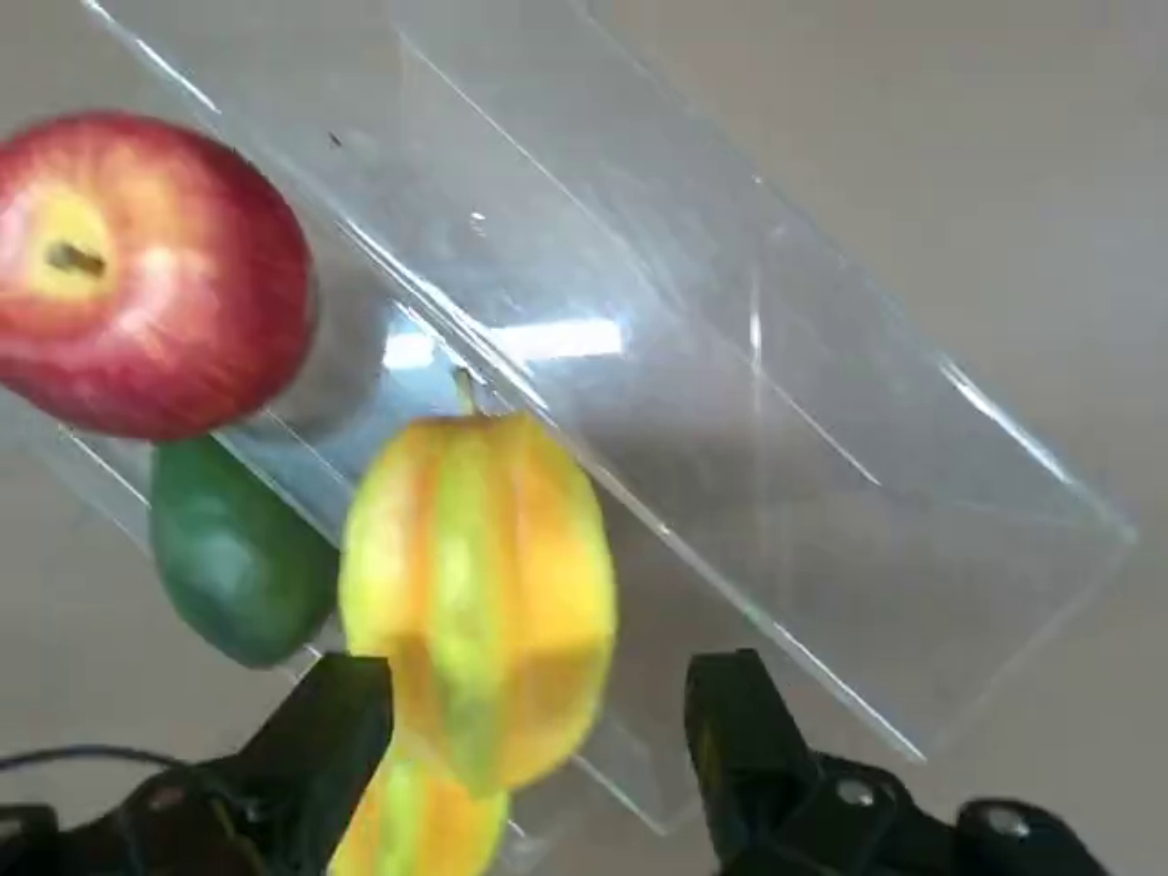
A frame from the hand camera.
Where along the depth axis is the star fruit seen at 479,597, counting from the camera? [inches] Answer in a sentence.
The star fruit seen at 479,597 has a depth from the camera of 6.6 inches.

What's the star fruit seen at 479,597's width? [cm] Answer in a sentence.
For the star fruit seen at 479,597, the width is 7.1 centimeters.

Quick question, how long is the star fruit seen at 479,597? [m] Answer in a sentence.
Taking its longest dimension, the star fruit seen at 479,597 measures about 0.100 meters.

